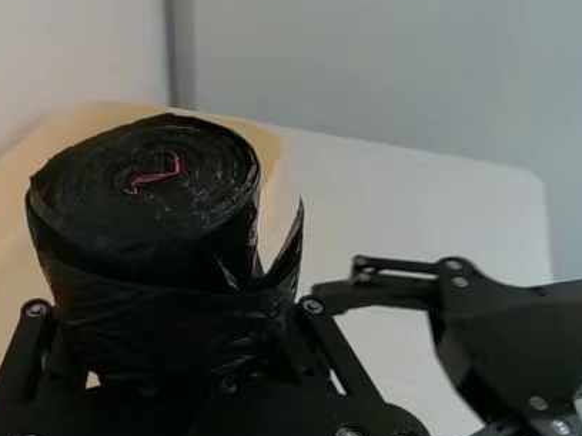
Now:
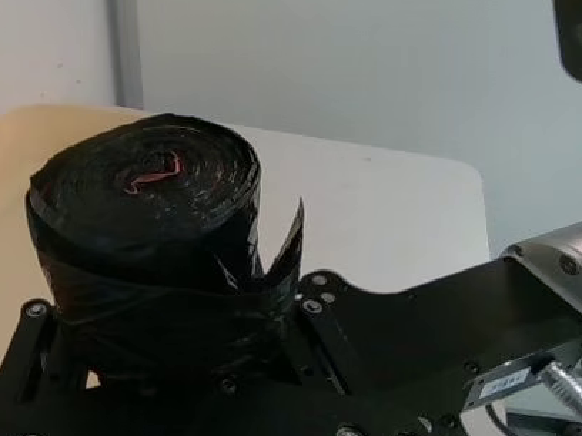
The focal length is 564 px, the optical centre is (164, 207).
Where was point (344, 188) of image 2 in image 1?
[399, 190]
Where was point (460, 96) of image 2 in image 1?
[523, 100]
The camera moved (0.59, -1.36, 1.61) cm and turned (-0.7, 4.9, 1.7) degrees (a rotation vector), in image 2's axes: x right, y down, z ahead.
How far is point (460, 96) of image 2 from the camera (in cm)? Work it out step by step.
In image 1: (523, 100)
Lens distortion: small
Without the rotation = (523, 100) rotated by (0.7, -4.9, -1.7) degrees = (456, 89)
Disparity in y = 89 - 96 = -7 px, too small to triangulate
Depth by eye ~ 84.3 cm
